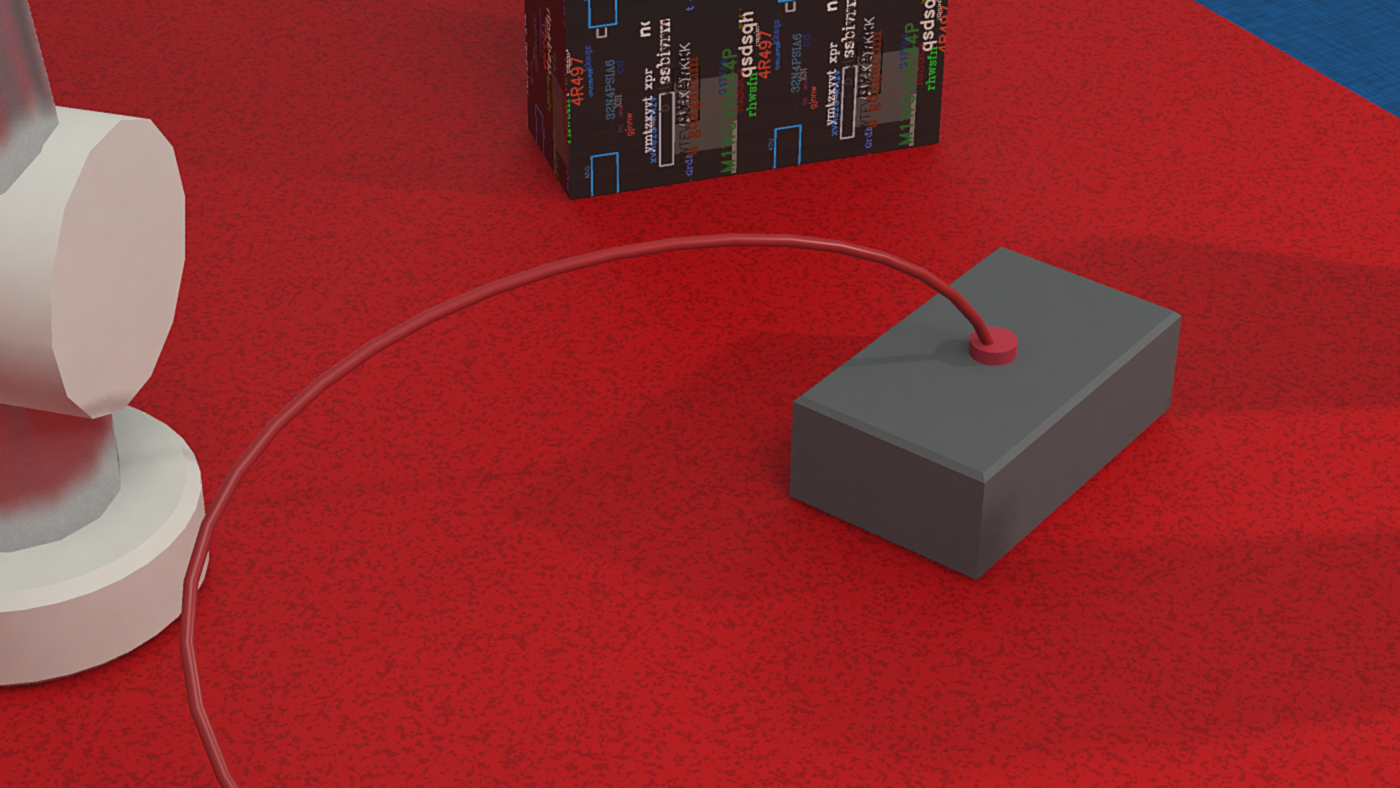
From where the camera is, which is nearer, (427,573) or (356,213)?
(427,573)

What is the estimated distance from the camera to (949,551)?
849 millimetres

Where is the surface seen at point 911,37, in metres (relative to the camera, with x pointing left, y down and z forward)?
(-0.083, -0.140, 1.056)

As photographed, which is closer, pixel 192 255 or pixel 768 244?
pixel 768 244

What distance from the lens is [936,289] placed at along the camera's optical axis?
2.795 feet

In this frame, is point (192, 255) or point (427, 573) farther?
point (192, 255)

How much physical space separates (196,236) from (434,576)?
0.772 feet

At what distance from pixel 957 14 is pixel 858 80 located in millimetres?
145

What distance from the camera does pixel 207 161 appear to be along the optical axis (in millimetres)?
1071

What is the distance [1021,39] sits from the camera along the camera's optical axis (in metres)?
1.17

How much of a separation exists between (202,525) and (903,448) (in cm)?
23.8

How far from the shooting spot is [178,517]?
818 mm

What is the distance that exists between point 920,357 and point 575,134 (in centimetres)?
21.1

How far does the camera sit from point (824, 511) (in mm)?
876

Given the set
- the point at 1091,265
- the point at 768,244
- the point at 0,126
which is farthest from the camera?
the point at 1091,265

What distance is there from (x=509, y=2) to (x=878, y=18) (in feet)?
0.70

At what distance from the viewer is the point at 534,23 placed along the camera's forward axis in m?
1.05

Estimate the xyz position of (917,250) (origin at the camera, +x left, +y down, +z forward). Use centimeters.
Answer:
(-8.2, -5.4, 101.8)

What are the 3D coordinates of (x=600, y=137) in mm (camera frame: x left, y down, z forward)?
(38, -99, 1036)

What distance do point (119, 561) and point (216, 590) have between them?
50 mm

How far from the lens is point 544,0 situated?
40.58 inches

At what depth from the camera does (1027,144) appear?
1.09 metres

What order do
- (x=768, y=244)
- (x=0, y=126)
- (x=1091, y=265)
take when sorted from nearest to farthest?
1. (x=0, y=126)
2. (x=768, y=244)
3. (x=1091, y=265)
